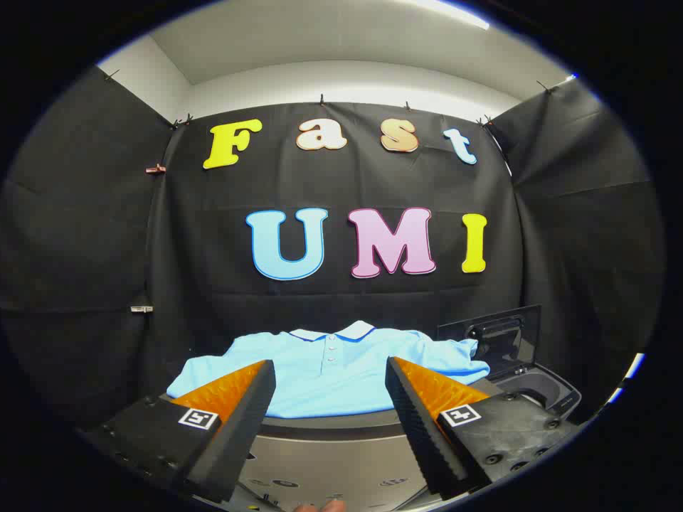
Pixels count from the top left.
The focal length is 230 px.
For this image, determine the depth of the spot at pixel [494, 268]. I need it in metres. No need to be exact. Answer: 0.96 m
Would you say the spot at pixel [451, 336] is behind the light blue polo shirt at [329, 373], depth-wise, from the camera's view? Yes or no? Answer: Yes
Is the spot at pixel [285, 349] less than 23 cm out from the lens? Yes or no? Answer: No
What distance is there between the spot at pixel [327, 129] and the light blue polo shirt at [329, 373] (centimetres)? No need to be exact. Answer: 112 cm
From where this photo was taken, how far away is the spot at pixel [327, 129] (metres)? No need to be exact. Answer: 0.97 m
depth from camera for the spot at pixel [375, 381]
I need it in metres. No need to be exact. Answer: 0.22 m
